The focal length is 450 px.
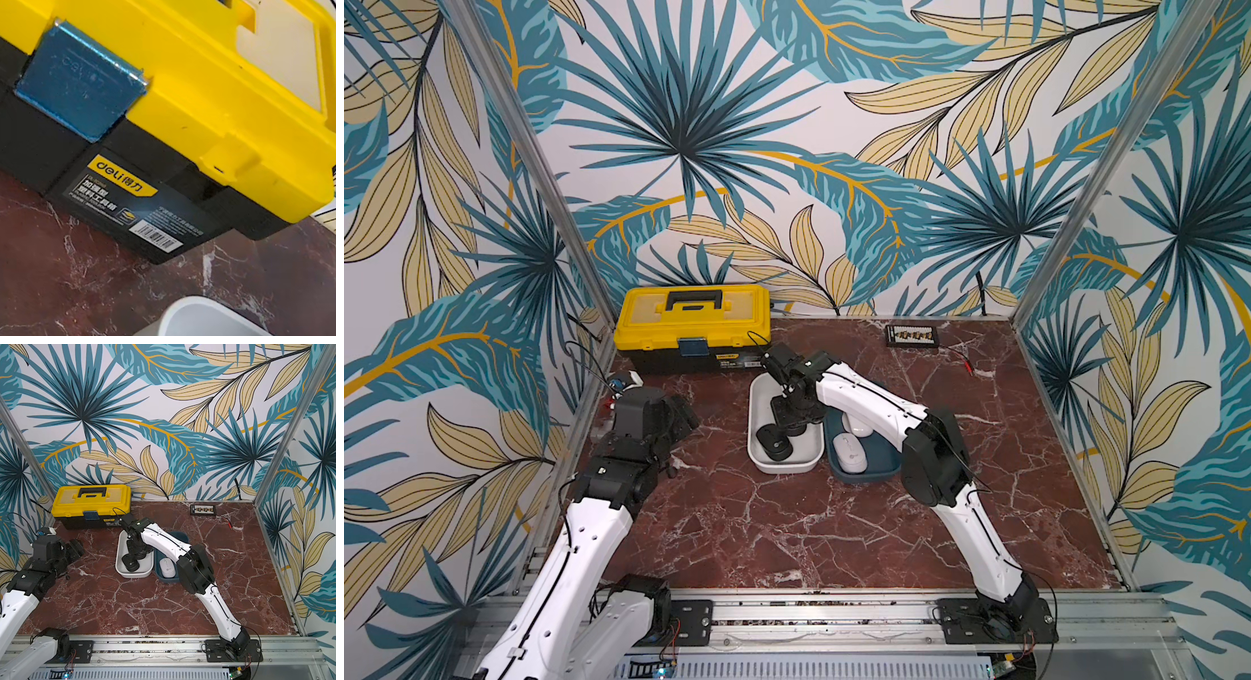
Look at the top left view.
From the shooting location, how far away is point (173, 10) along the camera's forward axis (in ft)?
0.939

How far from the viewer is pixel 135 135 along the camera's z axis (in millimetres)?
305

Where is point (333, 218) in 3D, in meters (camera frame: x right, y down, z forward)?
(0.198, 0.069, 0.702)

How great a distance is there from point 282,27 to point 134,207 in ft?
0.491

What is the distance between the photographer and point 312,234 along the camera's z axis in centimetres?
63.8

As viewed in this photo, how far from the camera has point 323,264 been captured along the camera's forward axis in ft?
2.041

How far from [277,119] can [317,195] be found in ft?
0.191

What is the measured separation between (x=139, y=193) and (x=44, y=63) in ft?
0.431

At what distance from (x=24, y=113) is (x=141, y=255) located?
175 millimetres

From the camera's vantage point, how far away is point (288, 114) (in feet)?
1.015

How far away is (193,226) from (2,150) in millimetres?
162

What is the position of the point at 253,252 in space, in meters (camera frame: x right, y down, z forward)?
(0.084, 0.089, 0.548)

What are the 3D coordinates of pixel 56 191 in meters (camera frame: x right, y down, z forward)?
(-0.090, 0.017, 0.372)

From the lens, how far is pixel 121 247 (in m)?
0.425

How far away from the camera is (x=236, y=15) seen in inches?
13.17

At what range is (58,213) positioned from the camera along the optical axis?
39.4 cm

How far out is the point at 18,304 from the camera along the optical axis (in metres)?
0.324
